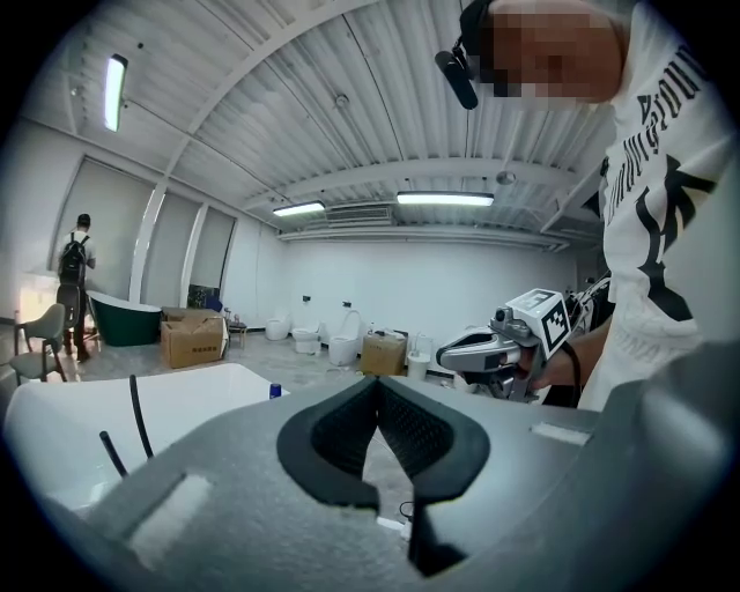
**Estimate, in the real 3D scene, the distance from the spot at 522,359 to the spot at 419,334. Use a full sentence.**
distance from the spot at 522,359 to the spot at 419,334 is roughly 2.85 meters

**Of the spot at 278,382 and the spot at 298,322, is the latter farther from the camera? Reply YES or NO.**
YES

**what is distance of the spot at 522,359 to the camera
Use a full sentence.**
From the look of it, the spot at 522,359 is 0.18 meters from the camera.

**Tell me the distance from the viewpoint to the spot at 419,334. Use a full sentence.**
The estimated depth of the spot at 419,334 from the camera is 2.90 meters.

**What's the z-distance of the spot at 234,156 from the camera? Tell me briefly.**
The spot at 234,156 sits 1.80 meters from the camera.

